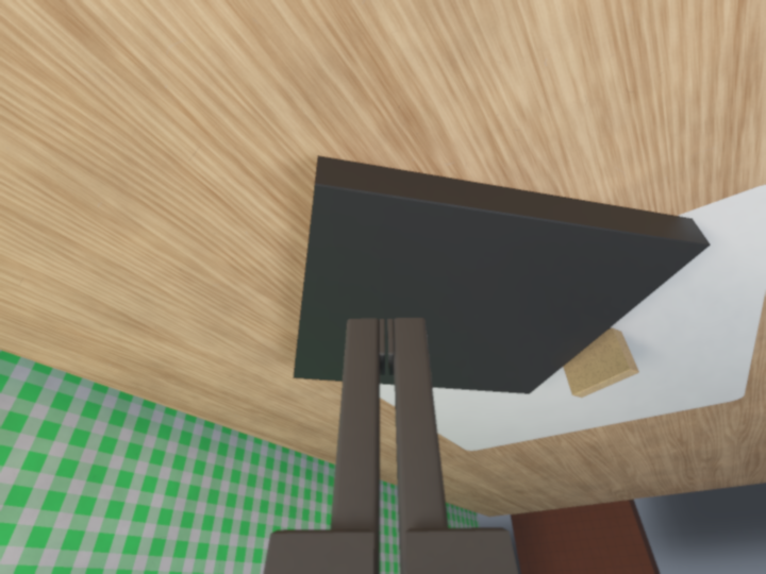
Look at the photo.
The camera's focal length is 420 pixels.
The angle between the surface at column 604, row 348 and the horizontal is 90 degrees.
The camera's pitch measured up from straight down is 52 degrees.
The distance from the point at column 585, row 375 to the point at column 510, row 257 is 0.203 m.
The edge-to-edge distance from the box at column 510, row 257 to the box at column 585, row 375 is 0.018 m.
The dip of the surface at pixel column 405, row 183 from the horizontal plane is 90 degrees.
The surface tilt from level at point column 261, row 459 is 90 degrees.
